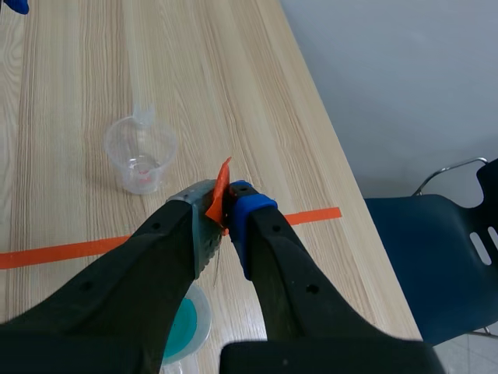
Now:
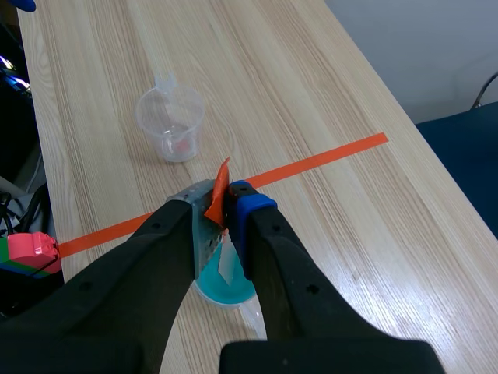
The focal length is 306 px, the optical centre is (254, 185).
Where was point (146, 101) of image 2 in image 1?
[119, 123]
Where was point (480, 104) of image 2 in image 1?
[421, 192]
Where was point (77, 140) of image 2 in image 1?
[31, 145]
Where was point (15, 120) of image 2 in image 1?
out of view
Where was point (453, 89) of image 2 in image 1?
[401, 174]
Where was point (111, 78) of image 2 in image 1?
[87, 90]
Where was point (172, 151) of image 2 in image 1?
[133, 181]
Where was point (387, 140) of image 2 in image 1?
[340, 215]
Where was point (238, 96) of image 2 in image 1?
[212, 140]
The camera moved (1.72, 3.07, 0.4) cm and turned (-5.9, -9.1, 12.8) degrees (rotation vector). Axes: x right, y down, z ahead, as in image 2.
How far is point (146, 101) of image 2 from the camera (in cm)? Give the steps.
Match in image 1: (119, 123)
Lens distortion: small
Corrected for the turn = (119, 123) rotated by (5.9, 9.1, -12.8) degrees = (158, 120)
Parallax in y = 120 - 101 = 19 px
Pixels from centre = 120 - 185 = -65 px
Depth = (focal length * move down - pixels from centre * move ahead) / parallax = (306 * 3.07 - (-65) * 0.4) / 19 = (939.42 - (-26)) / 19 = 965.42 / 19 = 50.8 cm
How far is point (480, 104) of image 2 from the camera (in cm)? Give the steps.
Match in image 1: (421, 192)
Lens distortion: small
Corrected for the turn = (421, 192) rotated by (5.9, 9.1, -12.8) degrees = (486, 112)
Parallax in y = 112 - 104 = 8 px, too small to triangulate
Depth by eye ≈ 101.9 cm
